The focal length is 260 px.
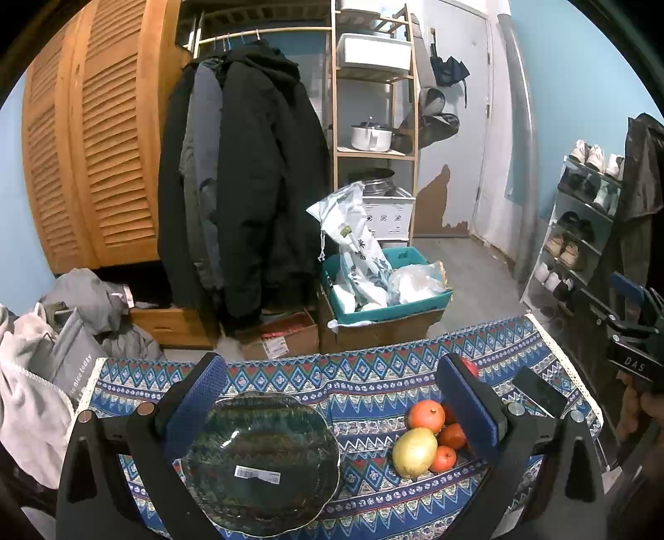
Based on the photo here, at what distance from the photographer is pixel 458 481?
0.267 metres

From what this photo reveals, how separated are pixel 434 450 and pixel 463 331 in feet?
1.051

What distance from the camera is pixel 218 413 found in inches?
14.79

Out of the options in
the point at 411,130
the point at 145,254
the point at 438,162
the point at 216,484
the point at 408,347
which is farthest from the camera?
the point at 438,162

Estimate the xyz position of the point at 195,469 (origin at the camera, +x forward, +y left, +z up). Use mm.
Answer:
(282, 217, -304)

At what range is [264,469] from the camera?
0.305 m

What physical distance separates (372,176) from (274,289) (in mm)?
562

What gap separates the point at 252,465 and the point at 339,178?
98.3 centimetres

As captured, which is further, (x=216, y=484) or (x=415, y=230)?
(x=415, y=230)

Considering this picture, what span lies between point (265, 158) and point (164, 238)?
0.343 meters

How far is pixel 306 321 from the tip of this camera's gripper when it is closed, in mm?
763

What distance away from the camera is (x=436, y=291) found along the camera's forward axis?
2.298 ft

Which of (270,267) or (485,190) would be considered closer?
(270,267)

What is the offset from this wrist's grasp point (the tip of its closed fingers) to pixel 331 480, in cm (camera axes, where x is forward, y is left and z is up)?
(13.4, -0.2, -23.5)

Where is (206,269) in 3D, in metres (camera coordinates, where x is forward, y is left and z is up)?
(0.627, 0.333, 0.028)

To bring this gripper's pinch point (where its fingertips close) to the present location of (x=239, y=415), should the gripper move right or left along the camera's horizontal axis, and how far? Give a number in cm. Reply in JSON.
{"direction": "left", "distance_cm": 15.9}

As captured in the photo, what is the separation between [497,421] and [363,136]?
88.9 cm

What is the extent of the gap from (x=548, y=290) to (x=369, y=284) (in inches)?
44.60

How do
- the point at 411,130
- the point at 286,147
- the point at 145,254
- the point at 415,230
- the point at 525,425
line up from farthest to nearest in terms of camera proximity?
the point at 415,230 → the point at 411,130 → the point at 145,254 → the point at 286,147 → the point at 525,425

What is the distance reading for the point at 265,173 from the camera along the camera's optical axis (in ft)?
1.809

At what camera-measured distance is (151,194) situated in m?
0.561

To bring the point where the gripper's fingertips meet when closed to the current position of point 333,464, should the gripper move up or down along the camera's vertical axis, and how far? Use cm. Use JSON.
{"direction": "down", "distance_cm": 21.6}

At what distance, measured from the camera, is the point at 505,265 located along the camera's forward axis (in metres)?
1.537

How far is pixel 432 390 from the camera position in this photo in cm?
42.8

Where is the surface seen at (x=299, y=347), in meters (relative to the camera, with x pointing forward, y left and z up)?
(0.838, 0.105, -0.229)

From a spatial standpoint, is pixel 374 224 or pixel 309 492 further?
pixel 374 224

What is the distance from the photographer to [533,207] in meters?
1.168
